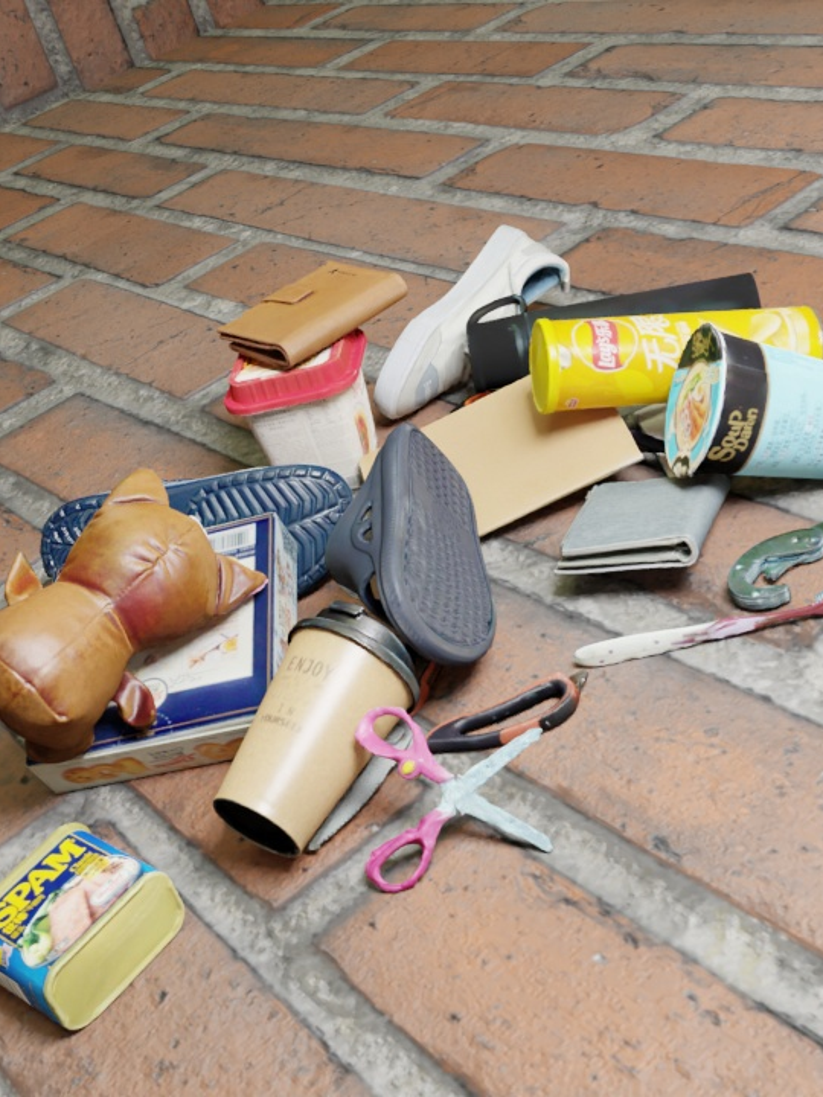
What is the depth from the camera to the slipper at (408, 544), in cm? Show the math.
Opposite edges: (345, 508), (491, 645)
Physical size parallel to the image plane ≈ 14.0 cm
Size in pixels = √((491 - 345)² + (645 - 508)²) = 200 px
Focal length ≈ 1400 px
Depth = focal length · physical size / size in pixels = 1400 · 14.0 / 200 = 98.0 cm
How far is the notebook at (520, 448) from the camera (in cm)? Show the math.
Opposite edges: (466, 486), (617, 410)
Physical size parallel to the image plane ≈ 13.3 cm
Size in pixels = √((617 - 466)² + (486 - 410)²) = 169 px
Depth = focal length · physical size / size in pixels = 1400 · 13.3 / 169 = 110.2 cm
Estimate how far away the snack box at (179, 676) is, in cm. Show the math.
Opposite edges: (277, 515), (57, 793)
Physical size parallel to the image plane ≈ 25.1 cm
Size in pixels = √((277 - 57)² + (793 - 515)²) = 355 px
Depth = focal length · physical size / size in pixels = 1400 · 25.1 / 355 = 99.0 cm
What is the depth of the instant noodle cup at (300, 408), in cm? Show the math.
Opposite edges: (354, 330), (354, 486)
Physical size parallel to the image plane ≈ 13.3 cm
Size in pixels = 486 - 330 = 156 px
Depth = focal length · physical size / size in pixels = 1400 · 13.3 / 156 = 119.4 cm
